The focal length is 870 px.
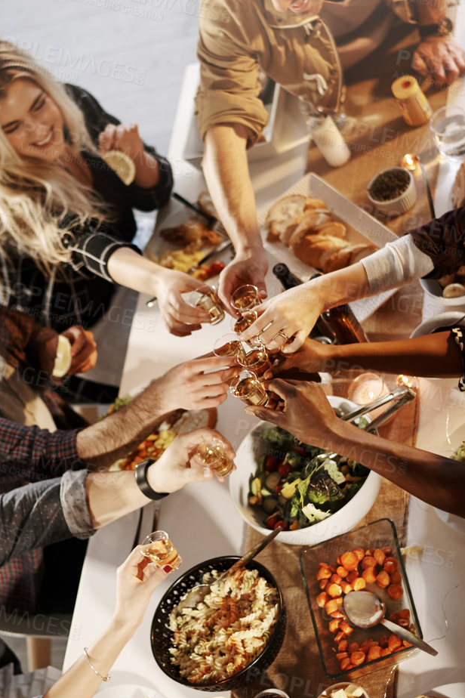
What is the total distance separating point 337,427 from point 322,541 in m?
0.28

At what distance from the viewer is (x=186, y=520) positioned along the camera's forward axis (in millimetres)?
2307

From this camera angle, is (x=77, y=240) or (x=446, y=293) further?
(x=77, y=240)

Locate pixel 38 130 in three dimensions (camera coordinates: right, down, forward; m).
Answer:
(-0.67, -0.75, 2.97)

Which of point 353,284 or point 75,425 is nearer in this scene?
point 353,284

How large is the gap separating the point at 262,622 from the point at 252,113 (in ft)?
5.49

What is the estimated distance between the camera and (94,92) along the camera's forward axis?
492 cm

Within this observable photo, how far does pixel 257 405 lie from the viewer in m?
2.08

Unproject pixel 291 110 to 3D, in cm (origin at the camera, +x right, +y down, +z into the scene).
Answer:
(20, -81, 301)

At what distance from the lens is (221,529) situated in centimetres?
226

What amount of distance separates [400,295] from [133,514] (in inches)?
37.8

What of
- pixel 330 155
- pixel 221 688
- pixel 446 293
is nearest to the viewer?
pixel 221 688

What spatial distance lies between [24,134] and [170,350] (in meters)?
0.93

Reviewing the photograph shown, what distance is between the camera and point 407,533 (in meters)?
2.05

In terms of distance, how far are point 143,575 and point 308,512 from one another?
43 centimetres

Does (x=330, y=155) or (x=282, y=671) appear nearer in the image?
(x=282, y=671)

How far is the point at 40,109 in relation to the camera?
2988mm

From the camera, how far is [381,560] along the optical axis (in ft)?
6.34

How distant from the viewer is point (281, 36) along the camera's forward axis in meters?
2.88

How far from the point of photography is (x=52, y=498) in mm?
2365

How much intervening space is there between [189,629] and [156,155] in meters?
1.84

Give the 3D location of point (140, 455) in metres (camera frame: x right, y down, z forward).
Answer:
(-0.27, 0.31, 2.50)

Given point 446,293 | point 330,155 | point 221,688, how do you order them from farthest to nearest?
1. point 330,155
2. point 446,293
3. point 221,688
